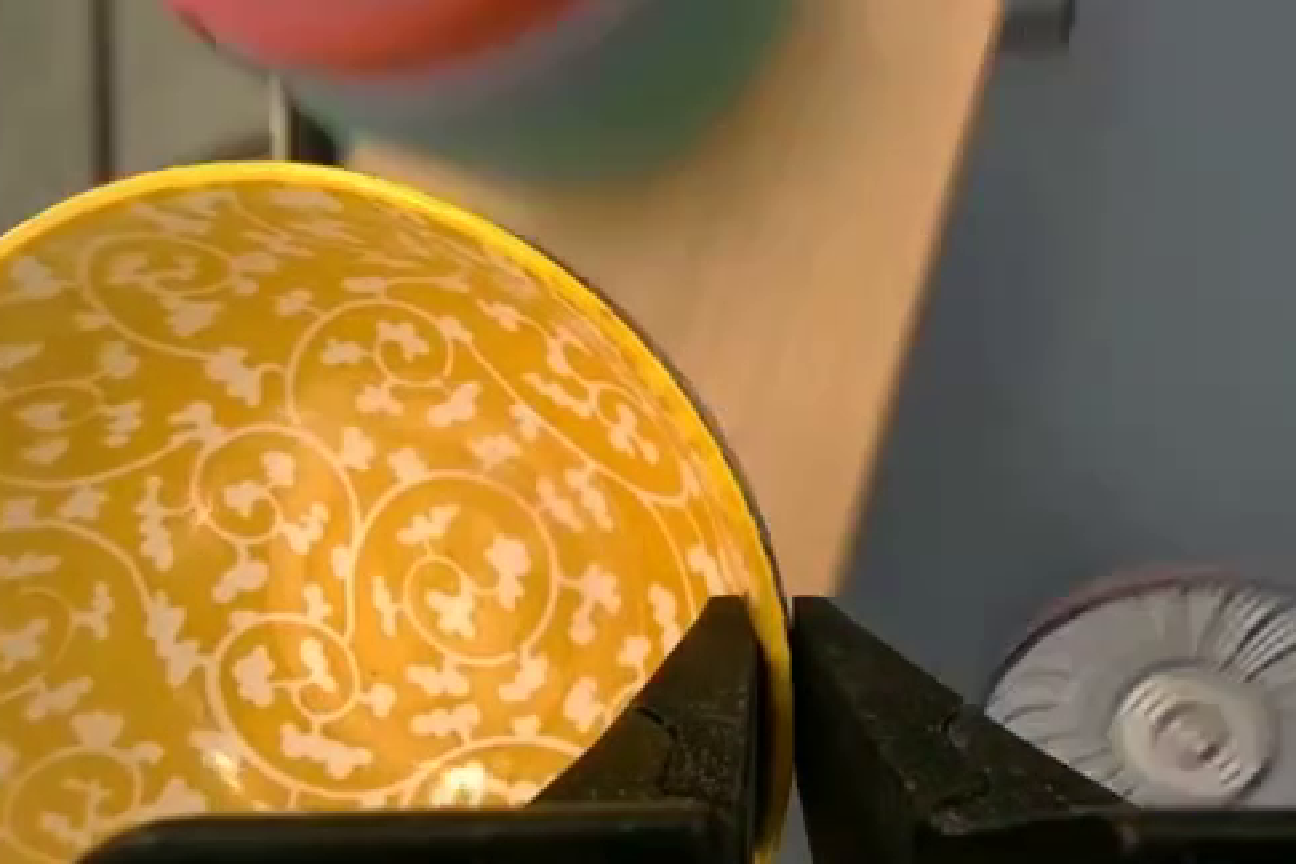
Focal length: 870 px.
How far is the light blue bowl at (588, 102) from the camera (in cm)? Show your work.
Actual size: about 10.1 cm
Edges: (289, 89), (737, 89)
Size in the image = 737 - 289 = 448 px
Depth = focal length * actual size / size in the image = 870 * 10.1 / 448 = 19.6 cm
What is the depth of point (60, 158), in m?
1.822
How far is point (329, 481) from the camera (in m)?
0.147
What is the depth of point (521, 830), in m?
0.035
